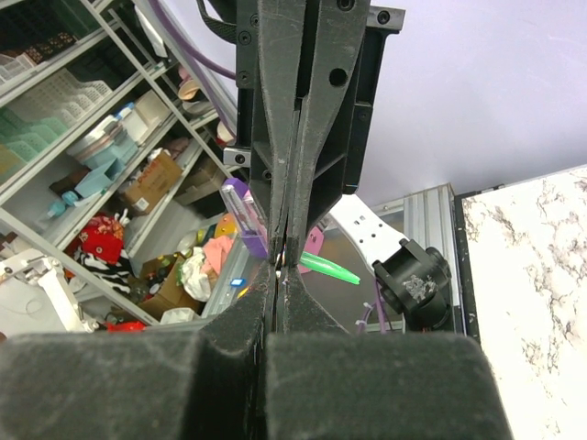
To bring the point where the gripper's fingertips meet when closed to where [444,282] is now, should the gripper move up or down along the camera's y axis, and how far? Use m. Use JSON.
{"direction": "down", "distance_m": 0.058}

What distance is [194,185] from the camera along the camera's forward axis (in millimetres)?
2703

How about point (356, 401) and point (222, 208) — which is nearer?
point (356, 401)

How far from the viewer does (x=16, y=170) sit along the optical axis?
1663 millimetres

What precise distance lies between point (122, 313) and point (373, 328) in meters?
1.856

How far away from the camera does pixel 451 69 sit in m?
0.562

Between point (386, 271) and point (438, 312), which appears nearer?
point (386, 271)

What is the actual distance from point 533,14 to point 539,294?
38.4cm

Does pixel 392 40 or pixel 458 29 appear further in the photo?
pixel 392 40

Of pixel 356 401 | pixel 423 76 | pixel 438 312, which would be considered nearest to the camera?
pixel 356 401

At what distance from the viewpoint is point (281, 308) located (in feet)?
0.319

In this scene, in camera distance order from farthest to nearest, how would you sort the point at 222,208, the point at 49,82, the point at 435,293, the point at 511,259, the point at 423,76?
the point at 222,208 > the point at 49,82 > the point at 423,76 > the point at 511,259 > the point at 435,293

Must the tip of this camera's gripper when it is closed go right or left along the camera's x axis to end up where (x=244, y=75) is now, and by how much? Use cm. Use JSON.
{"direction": "left", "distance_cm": 2.0}

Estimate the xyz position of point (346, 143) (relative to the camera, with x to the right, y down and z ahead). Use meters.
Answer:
(0.025, -0.040, 0.182)

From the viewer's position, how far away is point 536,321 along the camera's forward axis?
18.25 inches

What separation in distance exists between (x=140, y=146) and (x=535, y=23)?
2.192 meters

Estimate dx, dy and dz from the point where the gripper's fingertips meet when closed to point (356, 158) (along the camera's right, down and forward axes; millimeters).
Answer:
(39, -54, 45)

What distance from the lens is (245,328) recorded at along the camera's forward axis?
8.2cm

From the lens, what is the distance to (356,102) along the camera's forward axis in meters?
0.185

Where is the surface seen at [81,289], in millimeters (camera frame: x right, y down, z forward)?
(-1144, 358, 1899)

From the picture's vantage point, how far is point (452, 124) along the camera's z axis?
2.059 ft

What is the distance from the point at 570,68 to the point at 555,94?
41 millimetres

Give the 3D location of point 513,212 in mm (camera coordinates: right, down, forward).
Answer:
(363, -16, 596)

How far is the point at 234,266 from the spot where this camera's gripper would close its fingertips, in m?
0.815

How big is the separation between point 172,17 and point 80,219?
1.520 m

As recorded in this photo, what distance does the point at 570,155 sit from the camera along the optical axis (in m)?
0.612

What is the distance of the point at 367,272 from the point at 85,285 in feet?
5.714
